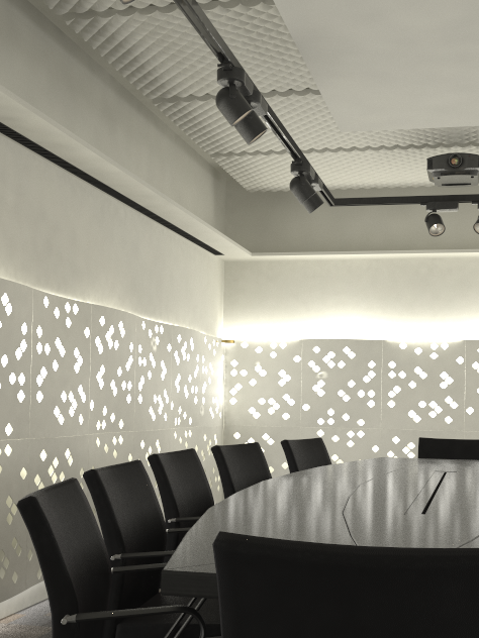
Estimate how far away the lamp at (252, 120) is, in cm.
329.7
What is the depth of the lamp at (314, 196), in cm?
447.7
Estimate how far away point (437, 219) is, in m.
4.91
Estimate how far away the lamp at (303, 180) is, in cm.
425.9
